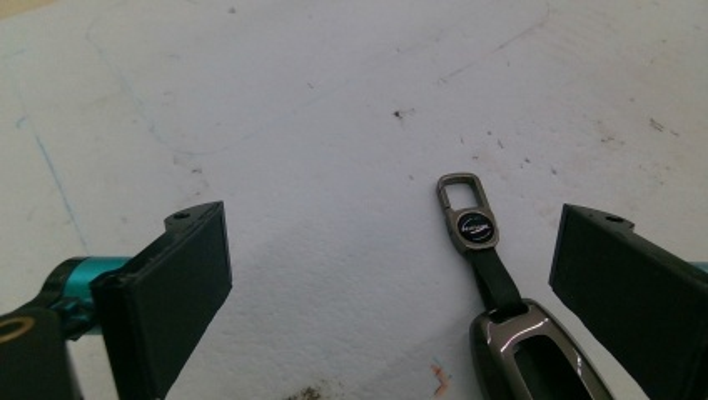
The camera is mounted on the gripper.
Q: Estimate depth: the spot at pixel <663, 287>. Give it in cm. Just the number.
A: 6.7
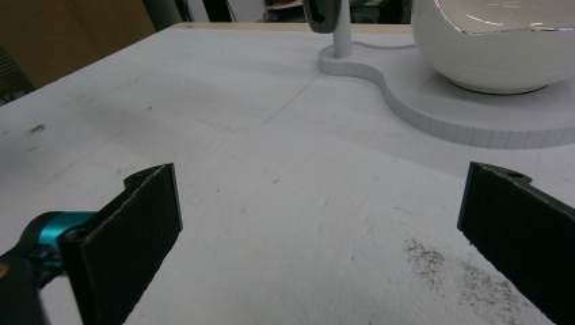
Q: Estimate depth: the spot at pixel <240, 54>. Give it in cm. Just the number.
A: 42.7
